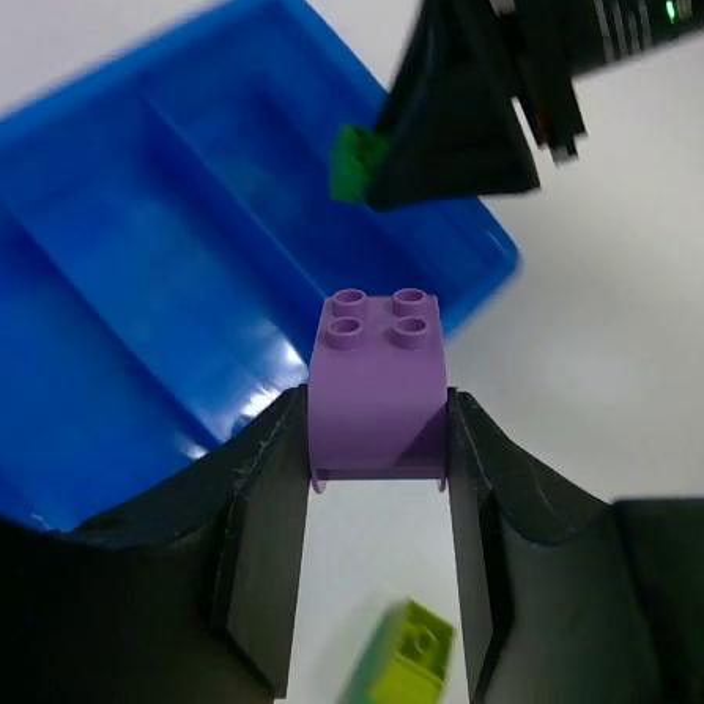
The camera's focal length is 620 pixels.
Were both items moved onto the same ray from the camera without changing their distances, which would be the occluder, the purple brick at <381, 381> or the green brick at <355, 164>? the purple brick
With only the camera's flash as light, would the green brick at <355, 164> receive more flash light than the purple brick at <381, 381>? no
